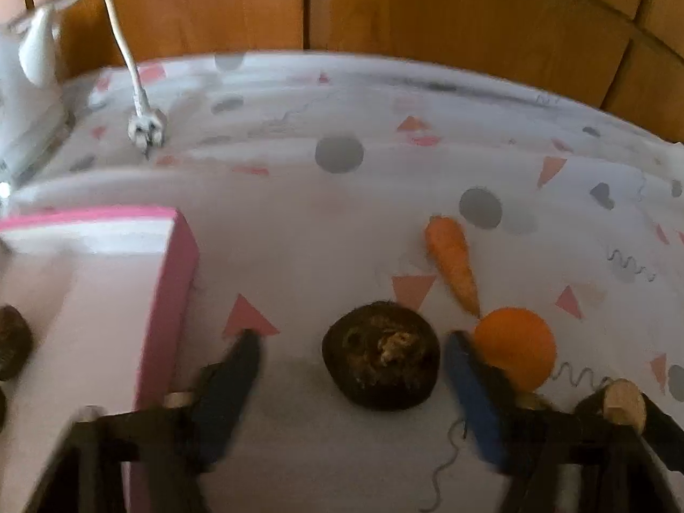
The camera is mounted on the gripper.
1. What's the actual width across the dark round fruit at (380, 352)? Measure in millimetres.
44 millimetres.
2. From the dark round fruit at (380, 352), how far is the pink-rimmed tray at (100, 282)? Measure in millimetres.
151 millimetres.
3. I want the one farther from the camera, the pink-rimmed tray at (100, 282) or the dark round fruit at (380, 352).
The pink-rimmed tray.
